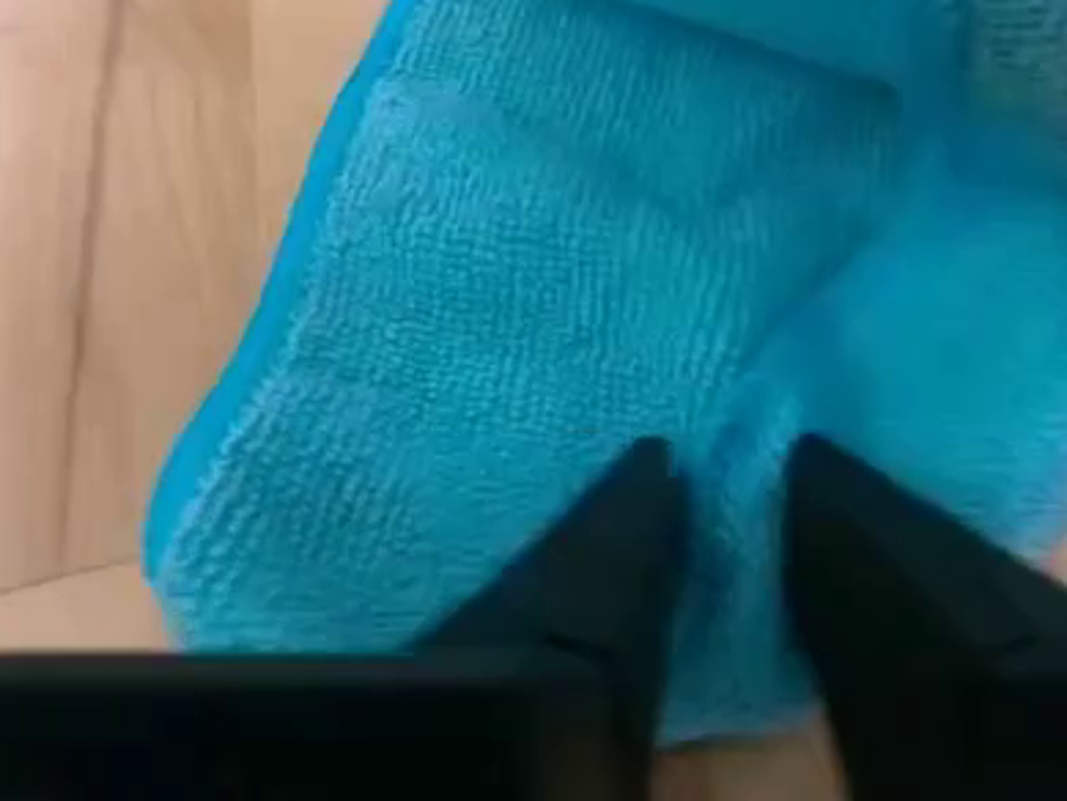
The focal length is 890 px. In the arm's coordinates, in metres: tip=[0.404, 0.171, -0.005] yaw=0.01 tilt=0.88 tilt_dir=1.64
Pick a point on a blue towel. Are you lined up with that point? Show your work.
Blue towel: pixel (722, 412)
Where the gripper would land, going straight down: (723, 469)
Offset right in the picture ≈ 0.000 m
Offset up in the picture ≈ 0.007 m
Picture right, in the arm's axes = (cos(yaw), sin(yaw)) = (cos(0.01), sin(0.01)) = (1.000, 0.010)
Picture up, in the arm's axes = (-sin(yaw), cos(yaw)) = (-0.010, 1.000)
Move = offset right × picture right + offset up × picture up = 0.000 × (1.000, 0.010) + 0.007 × (-0.010, 1.000) = (0.000, 0.007) m
Target = tip + move = (0.404, 0.171) + (0.000, 0.007) = (0.404, 0.178) m
Distance to move = √(0.000² + 0.007²) = 0.007 m
Lined up (within 0.02 m)? 0.007 < 0.02, so yes
